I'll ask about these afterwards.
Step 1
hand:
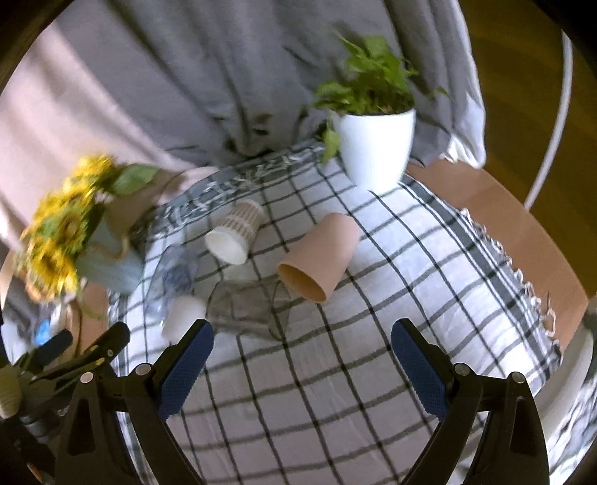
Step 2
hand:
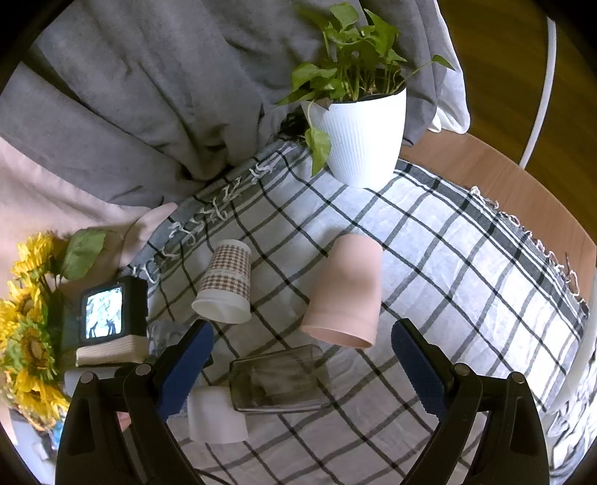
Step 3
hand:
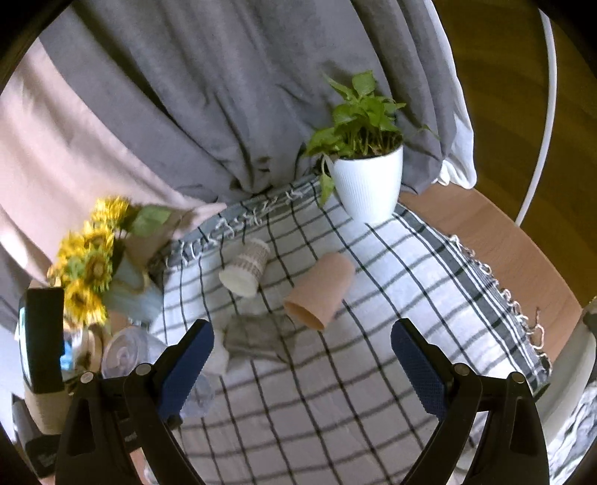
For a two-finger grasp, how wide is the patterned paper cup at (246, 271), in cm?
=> 5.9 cm.
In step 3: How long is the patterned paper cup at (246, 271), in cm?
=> 10.8 cm.
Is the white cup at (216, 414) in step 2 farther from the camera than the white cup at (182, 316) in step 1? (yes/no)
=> No.
